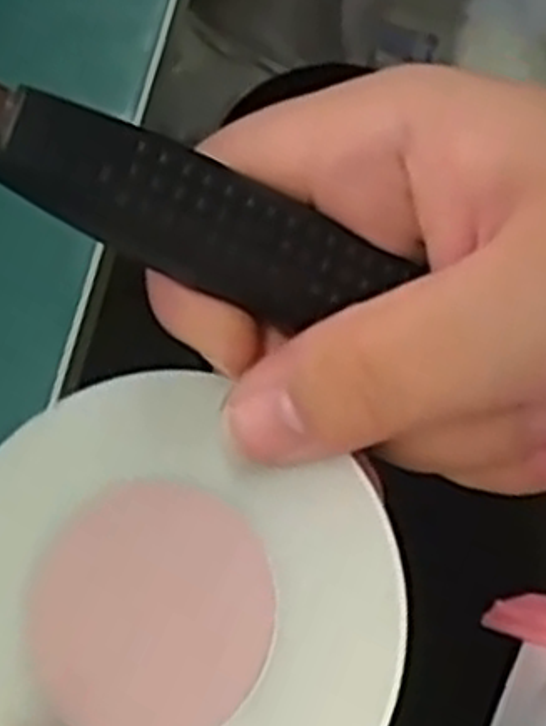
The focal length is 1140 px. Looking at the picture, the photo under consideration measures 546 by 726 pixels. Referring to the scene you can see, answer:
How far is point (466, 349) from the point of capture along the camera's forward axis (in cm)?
18.8

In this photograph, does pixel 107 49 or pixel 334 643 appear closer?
pixel 334 643

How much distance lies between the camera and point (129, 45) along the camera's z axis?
1.058ft

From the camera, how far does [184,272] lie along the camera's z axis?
205 mm

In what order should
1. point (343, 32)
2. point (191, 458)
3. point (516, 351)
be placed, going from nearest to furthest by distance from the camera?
point (516, 351) < point (191, 458) < point (343, 32)

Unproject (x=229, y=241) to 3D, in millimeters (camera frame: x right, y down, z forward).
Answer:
(-8, -22, 201)

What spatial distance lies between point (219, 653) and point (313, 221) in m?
0.078

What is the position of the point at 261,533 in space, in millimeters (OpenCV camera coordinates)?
(-2, 29, 205)

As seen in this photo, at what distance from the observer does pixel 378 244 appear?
8.51 inches

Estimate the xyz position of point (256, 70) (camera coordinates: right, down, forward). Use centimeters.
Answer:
(-1.4, -24.3, 93.2)

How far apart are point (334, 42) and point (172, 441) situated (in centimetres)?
85.4

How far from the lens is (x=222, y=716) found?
0.644 ft

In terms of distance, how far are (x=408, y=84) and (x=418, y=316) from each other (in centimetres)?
4.8

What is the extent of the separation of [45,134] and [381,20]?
0.880 m

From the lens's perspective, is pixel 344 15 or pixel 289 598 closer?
pixel 289 598

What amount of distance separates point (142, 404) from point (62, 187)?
0.154ft

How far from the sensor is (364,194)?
0.209m

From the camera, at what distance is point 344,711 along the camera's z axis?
0.633 ft

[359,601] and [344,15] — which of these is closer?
[359,601]

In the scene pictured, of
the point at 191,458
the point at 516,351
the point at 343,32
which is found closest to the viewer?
the point at 516,351

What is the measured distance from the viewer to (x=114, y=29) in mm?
327

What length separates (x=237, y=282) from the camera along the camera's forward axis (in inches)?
8.11

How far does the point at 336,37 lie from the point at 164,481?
0.860 meters
